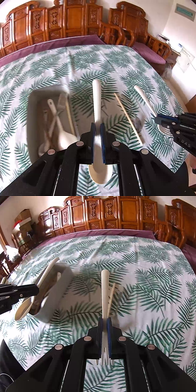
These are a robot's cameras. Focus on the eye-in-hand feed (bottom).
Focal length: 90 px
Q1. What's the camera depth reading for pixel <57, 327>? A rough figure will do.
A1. 22cm

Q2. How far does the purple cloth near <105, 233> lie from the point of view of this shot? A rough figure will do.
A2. 86cm

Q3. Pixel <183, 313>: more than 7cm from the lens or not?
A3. yes

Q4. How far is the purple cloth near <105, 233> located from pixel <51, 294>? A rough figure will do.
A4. 94cm

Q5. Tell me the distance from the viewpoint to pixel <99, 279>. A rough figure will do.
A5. 29cm

